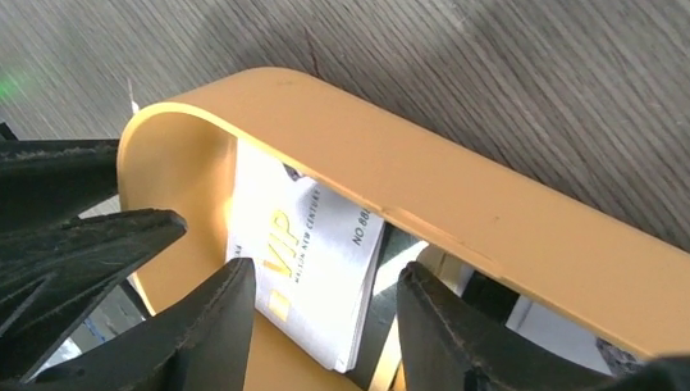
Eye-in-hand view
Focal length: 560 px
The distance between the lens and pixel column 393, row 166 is 0.12 meters.
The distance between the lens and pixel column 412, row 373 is 0.12 meters.
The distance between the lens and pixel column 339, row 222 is 0.16 meters.
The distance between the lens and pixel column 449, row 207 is 0.11 meters.
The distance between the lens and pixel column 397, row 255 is 0.16 meters.
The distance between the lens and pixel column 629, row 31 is 0.11 meters.
